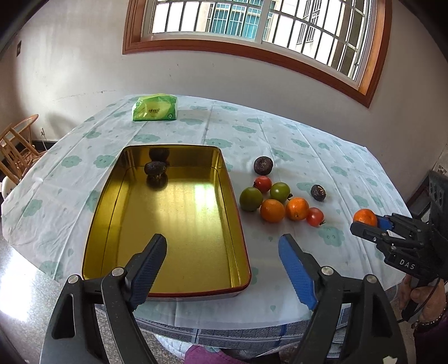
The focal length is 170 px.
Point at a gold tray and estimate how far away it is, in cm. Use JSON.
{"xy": [195, 211], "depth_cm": 25.6}
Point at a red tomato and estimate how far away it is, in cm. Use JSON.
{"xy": [315, 217], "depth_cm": 25.4}
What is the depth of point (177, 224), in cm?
23.5
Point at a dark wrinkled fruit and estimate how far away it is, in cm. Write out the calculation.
Pixel: (263, 165)
Endpoints: (253, 165), (272, 165)
Size in the image = 272 - 253 = 19 px
Actual size ≈ 3.9 cm
Depth = focal length × actual size / size in the image = 170 × 3.9 / 19 = 34.9 cm
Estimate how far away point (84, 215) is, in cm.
20.6
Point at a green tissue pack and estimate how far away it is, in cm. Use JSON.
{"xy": [159, 106], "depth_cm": 43.0}
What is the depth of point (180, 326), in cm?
14.0
